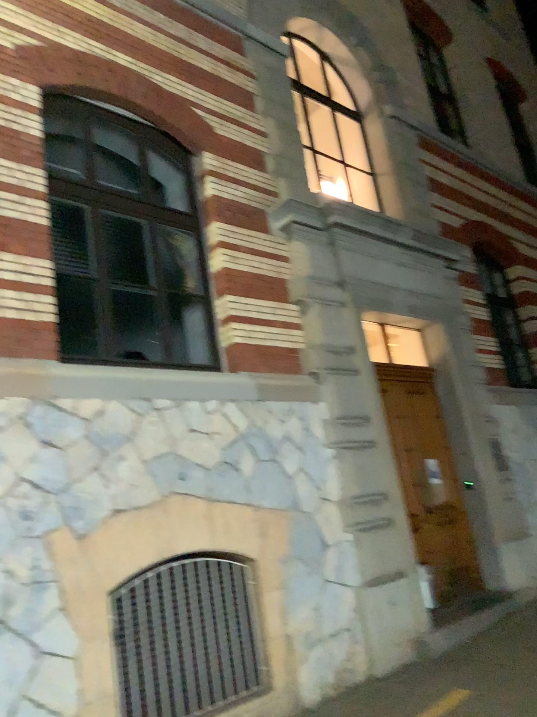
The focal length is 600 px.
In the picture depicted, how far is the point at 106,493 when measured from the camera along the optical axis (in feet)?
13.5

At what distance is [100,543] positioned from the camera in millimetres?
3977

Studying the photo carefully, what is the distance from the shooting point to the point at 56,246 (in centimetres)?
453

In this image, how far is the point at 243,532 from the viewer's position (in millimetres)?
4797

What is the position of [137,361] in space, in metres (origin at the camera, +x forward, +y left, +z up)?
(4.76, 1.04, -0.08)

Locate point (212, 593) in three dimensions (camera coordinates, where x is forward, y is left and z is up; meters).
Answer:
(4.53, 0.41, -1.84)

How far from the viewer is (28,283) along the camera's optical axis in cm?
432

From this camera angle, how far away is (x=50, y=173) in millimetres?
4656

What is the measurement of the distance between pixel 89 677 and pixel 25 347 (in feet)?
7.10

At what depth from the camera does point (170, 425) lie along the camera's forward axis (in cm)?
467

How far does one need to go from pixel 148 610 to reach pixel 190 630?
1.20 ft

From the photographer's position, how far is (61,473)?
3.95 meters

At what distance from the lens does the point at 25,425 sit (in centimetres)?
388

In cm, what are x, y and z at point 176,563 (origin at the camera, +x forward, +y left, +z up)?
(441, 67, -156)
